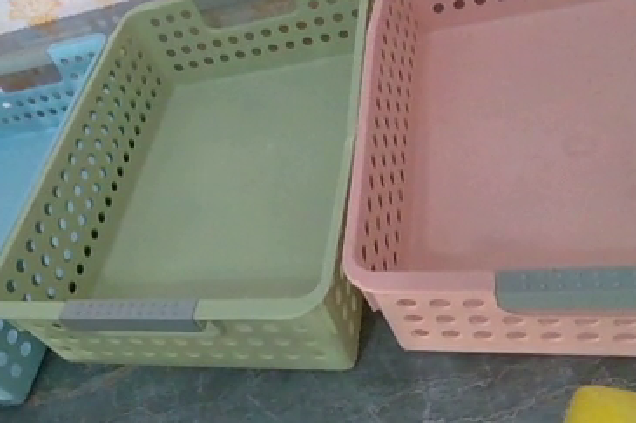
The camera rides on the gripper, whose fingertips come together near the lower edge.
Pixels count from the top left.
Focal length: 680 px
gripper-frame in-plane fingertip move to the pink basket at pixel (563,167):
19.7 centimeters to the right, 10.0 centimeters down.
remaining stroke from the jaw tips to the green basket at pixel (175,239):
33.6 centimeters.
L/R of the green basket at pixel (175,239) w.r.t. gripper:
Left.
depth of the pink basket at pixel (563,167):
38.9 centimeters.
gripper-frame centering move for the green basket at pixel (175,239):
3.2 centimeters to the left, 18.4 centimeters down.
